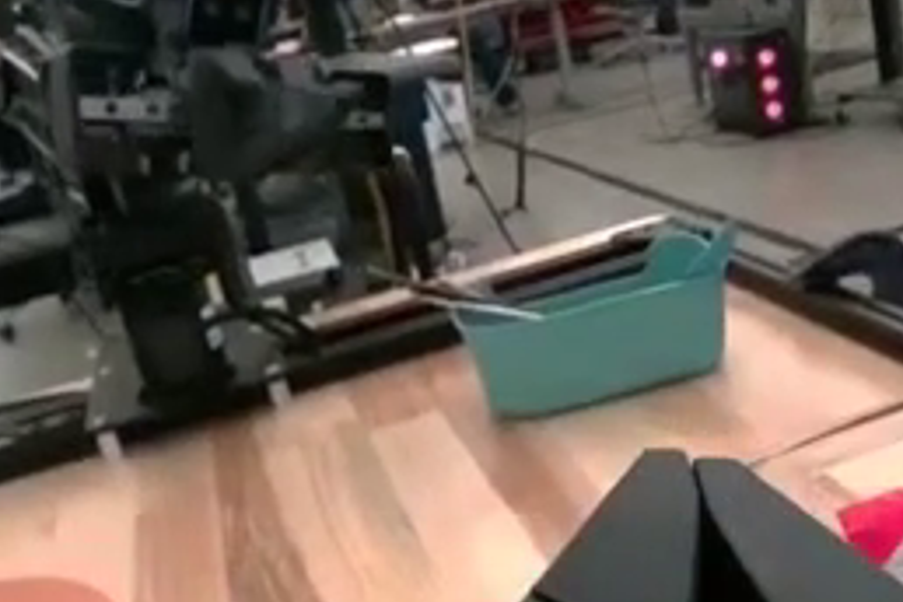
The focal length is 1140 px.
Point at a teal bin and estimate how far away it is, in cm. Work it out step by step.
Location: (624, 337)
Endpoints: (479, 382), (724, 287)
Apparent size = √((724 − 479)² + (382 − 287)²) = 263 px
Physical size ≈ 14.3 cm
Depth = focal length × physical size ÷ apparent size = 1140 × 14.3 ÷ 263 = 62.0 cm
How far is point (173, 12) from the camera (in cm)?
57.7
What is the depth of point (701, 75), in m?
5.504
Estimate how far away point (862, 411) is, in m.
0.561
